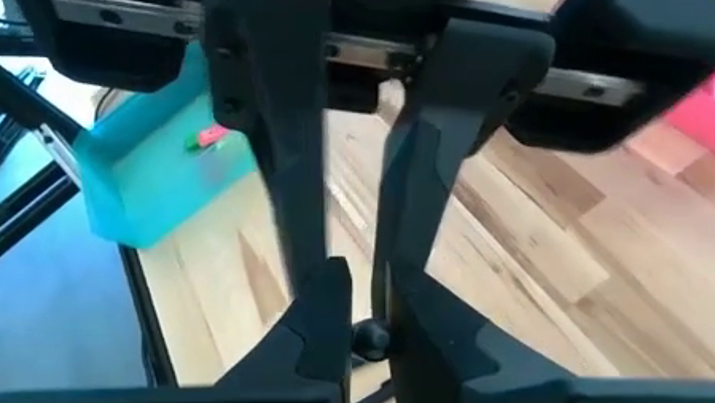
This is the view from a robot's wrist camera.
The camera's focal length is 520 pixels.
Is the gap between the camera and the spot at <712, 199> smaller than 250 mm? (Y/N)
N.

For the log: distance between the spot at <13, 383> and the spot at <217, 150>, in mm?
About 1666 mm.

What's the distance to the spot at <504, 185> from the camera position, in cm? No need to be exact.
About 46 cm.

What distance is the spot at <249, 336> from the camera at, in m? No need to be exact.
About 0.48 m.

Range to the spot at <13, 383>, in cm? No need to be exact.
About 172 cm.

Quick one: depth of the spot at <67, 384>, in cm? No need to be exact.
About 163 cm.

